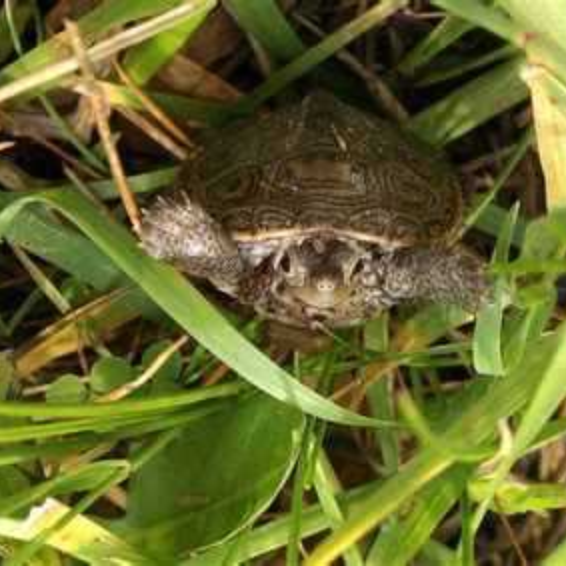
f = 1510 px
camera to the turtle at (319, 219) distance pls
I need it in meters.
0.143 m

